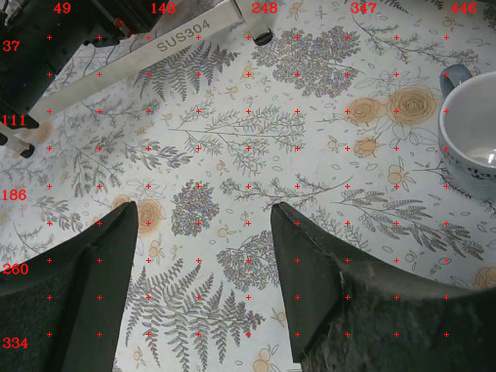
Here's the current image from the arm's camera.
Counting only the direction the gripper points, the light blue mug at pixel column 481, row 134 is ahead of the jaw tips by 11.5 centimeters.
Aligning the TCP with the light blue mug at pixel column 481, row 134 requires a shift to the right.
